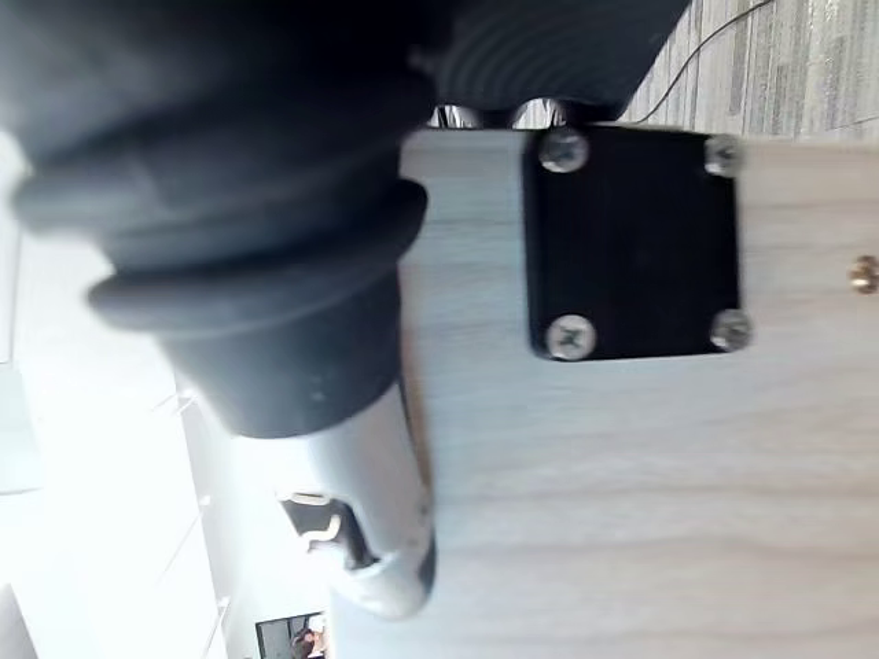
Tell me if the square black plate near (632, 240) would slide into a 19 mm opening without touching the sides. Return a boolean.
false
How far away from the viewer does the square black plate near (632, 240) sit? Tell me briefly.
The square black plate near (632, 240) sits about 77 mm away.
